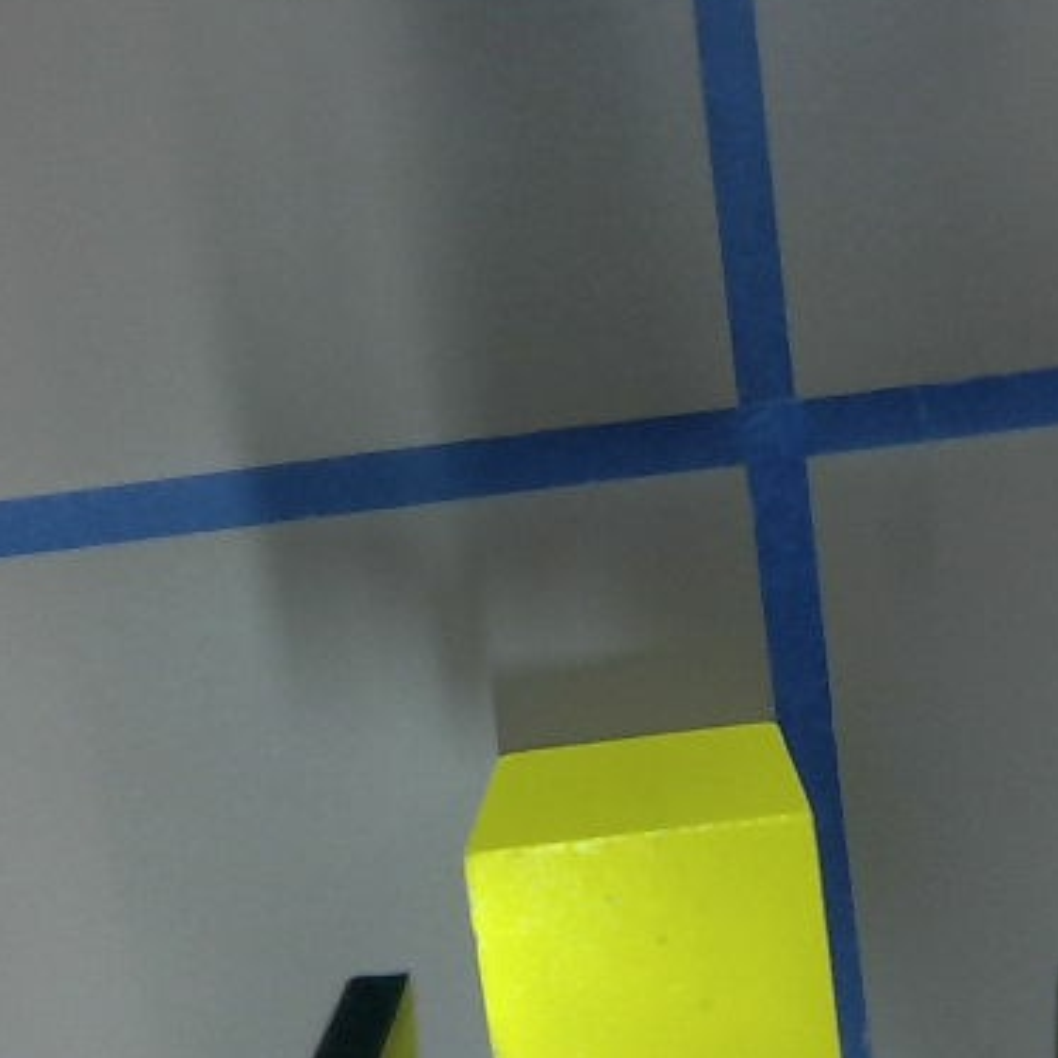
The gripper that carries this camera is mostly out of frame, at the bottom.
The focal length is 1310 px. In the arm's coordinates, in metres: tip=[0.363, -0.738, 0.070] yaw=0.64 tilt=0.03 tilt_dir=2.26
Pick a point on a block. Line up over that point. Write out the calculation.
Block: at (643, 886)
Going straight down, the gripper lands at: (720, 946)
Error right in the image: about -0.011 m
Error up in the image: about 0.008 m
Image right, in the arm's axes = (cos(yaw), sin(yaw)) = (cos(0.64), sin(0.64)) = (0.802, 0.597)
Image up, in the arm's axes = (-sin(yaw), cos(yaw)) = (-0.597, 0.802)
Move = error right * image right + error up * image up = -0.011 * (0.802, 0.597) + 0.008 * (-0.597, 0.802) = (-0.014, 0.000) m
Goal = tip + move = (0.363, -0.738) + (-0.014, 0.000) = (0.349, -0.738) m
Length of the move = sqrt((-0.014)^2 + 0.000^2) = 0.014 m
Lined up before the move (within 0.02 m)? 0.014 < 0.02, so yes
